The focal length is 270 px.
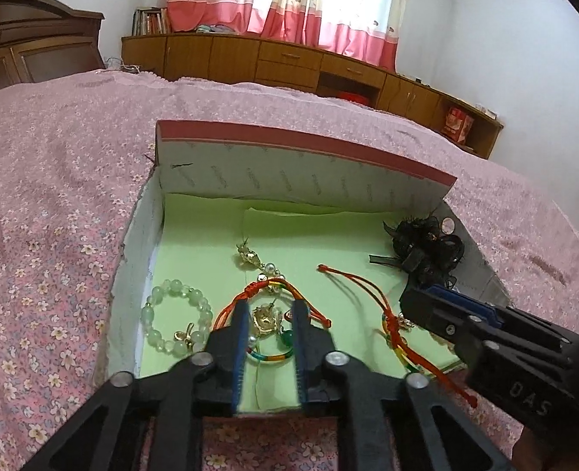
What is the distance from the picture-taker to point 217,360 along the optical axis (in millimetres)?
74

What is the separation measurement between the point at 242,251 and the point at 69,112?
48.3 cm

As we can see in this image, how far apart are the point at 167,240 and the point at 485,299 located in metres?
0.283

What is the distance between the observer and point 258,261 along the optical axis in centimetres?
19.2

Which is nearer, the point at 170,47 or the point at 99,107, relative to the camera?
the point at 99,107

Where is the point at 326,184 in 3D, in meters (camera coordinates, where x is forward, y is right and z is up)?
(0.217, 0.031, 0.042)

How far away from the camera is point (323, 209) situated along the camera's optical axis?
0.756 feet

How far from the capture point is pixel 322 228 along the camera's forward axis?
0.228 m

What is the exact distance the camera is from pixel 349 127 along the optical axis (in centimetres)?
48.7

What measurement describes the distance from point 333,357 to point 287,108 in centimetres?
51.4

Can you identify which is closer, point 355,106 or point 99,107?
point 99,107

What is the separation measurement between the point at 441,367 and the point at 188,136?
0.250 m

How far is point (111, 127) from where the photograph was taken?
32.6 cm

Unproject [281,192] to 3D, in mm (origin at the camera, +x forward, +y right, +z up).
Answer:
(216, -6, 35)

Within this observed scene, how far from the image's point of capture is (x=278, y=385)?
12.8 centimetres

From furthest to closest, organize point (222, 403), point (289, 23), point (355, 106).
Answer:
point (289, 23) → point (355, 106) → point (222, 403)

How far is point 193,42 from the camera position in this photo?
1560 mm
